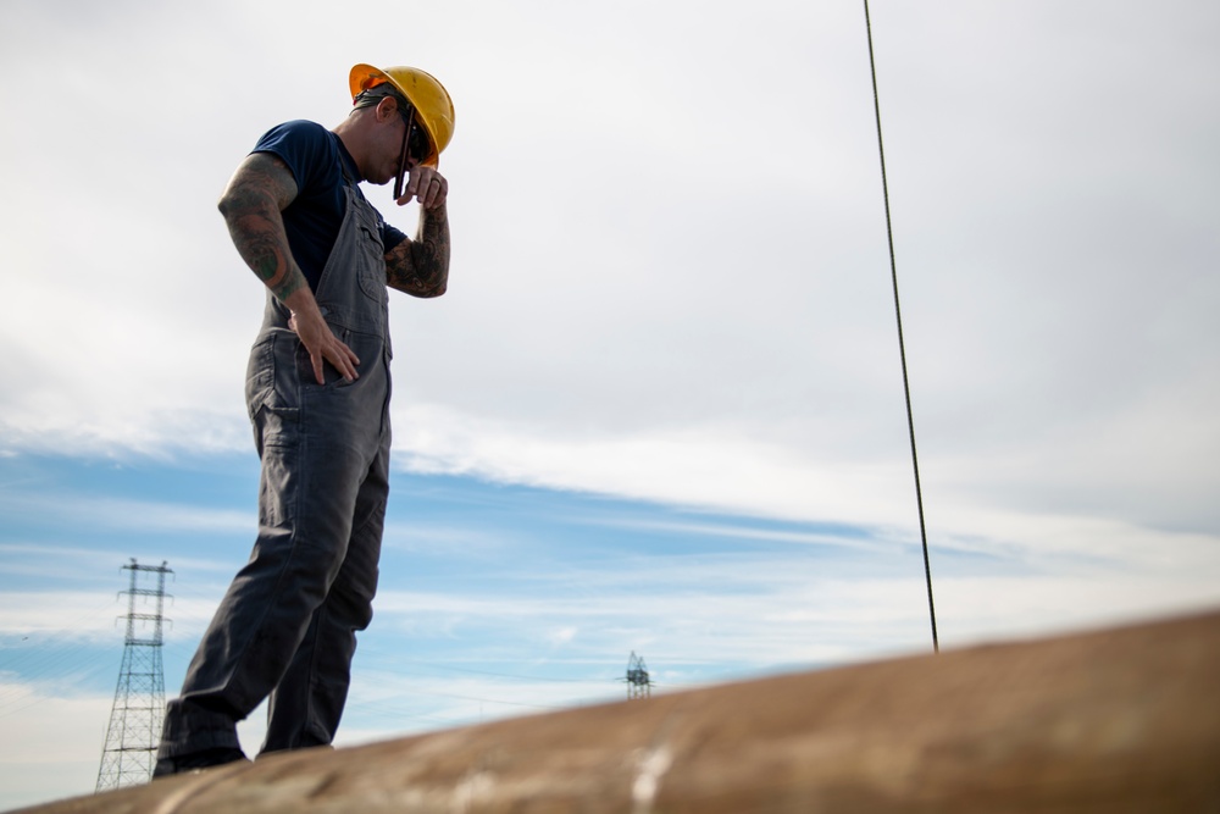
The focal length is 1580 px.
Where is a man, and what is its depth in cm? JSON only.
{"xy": [315, 411], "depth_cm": 357.5}
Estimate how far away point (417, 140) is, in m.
4.271
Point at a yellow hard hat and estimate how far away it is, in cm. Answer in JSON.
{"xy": [417, 97], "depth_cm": 421.3}
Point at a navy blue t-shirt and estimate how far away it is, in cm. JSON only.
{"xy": [315, 192], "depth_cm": 386.4}
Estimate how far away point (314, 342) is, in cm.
358.7
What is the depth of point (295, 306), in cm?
359.1
